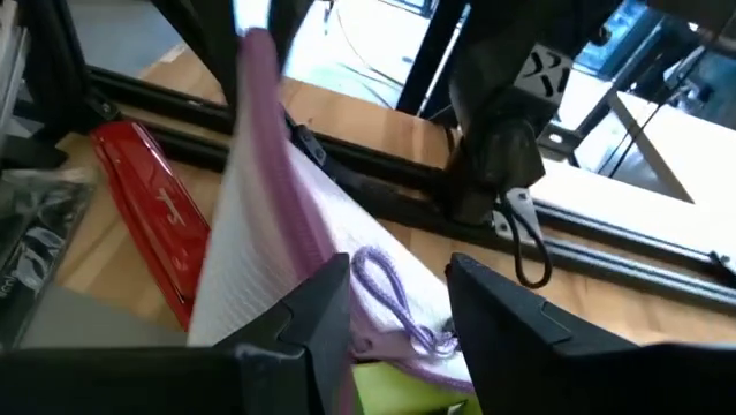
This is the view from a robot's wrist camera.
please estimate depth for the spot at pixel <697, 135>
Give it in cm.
73.7

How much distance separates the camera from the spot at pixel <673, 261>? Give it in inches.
16.3

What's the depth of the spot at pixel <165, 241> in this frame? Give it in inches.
8.9

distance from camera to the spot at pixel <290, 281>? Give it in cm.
12.1

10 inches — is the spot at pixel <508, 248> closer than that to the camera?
Nope.

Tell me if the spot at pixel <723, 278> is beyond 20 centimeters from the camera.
Yep.

